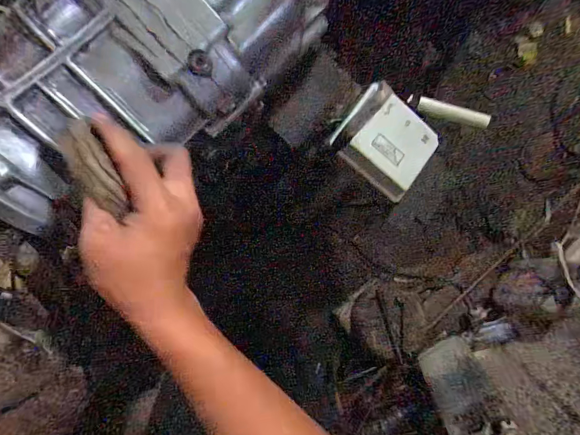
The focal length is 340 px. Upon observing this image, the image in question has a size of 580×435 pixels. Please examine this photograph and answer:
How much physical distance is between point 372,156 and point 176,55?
0.815ft

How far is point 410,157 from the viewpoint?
0.44 metres

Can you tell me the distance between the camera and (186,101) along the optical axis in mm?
304

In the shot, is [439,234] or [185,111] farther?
[439,234]

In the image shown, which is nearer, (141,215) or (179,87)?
(141,215)

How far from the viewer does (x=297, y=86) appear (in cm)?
45.6

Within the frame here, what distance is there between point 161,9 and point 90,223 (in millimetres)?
181

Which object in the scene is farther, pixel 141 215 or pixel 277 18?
pixel 277 18

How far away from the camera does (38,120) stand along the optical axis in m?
0.28

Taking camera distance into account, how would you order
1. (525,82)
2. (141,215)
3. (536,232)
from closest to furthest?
(141,215)
(536,232)
(525,82)

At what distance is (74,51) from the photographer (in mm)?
272

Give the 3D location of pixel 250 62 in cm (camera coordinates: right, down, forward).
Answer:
(-3.8, -14.7, 32.6)

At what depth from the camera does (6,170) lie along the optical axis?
259mm

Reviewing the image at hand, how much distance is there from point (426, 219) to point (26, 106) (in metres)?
0.43

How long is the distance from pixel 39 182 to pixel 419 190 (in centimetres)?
42.8

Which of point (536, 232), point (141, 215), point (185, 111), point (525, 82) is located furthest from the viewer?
point (525, 82)

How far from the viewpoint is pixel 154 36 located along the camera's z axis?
0.28m

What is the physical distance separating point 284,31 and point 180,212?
0.727ft

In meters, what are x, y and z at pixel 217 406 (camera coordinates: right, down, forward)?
(-0.055, 0.145, 0.263)

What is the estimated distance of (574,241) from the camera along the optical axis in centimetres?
22.1

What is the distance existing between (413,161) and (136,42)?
1.091 feet

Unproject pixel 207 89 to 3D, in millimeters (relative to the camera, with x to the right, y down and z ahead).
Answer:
(-73, -114, 304)

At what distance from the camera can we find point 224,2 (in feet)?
0.99
